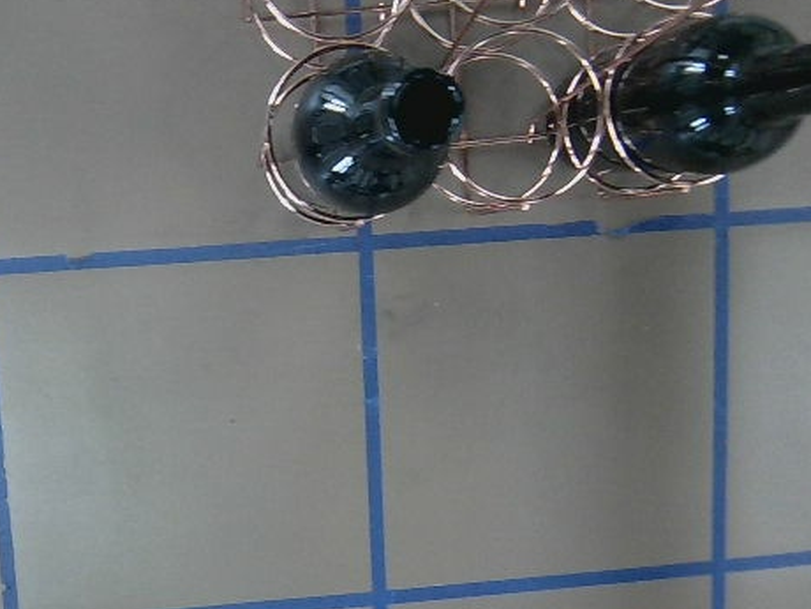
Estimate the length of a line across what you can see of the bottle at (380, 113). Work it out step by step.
Physical size ≈ 6.8 cm
Endpoints: (343, 209), (401, 60)
Size in the image = sqrt((401 - 343)^2 + (209 - 60)^2) = 160 px
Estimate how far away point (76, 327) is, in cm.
51.7
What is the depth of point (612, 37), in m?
0.514
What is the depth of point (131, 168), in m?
0.507
